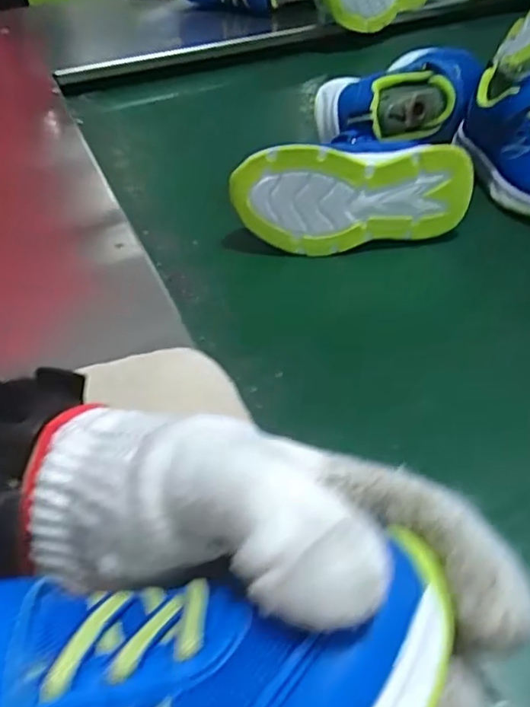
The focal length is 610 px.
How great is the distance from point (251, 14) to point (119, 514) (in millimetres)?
759

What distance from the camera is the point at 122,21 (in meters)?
0.832

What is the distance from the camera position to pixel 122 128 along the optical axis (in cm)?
69.9

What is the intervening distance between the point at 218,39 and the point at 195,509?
67.8 centimetres

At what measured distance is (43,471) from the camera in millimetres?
188

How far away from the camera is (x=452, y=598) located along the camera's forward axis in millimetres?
134

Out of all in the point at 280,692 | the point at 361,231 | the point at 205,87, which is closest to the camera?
the point at 280,692

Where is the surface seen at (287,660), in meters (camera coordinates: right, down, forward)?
(0.005, 0.062, 0.120)

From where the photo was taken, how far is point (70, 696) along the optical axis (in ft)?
0.393

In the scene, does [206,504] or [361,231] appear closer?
[206,504]

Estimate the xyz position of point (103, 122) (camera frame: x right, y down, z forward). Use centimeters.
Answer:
(-17.4, -24.9, 68.9)

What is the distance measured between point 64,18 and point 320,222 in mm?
598

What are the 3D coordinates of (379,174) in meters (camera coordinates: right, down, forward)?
(0.078, -0.120, 0.422)

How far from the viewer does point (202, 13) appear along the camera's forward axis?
2.558ft

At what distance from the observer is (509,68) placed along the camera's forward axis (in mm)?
497

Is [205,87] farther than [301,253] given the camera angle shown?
Yes

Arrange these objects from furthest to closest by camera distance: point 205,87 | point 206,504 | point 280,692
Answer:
1. point 205,87
2. point 206,504
3. point 280,692

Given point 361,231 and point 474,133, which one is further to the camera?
point 474,133

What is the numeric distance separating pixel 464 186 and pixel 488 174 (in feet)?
0.249

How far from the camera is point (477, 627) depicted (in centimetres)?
12.7

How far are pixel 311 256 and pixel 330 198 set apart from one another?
0.044m

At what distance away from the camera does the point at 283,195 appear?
1.391 feet

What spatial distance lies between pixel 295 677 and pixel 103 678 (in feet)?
0.130
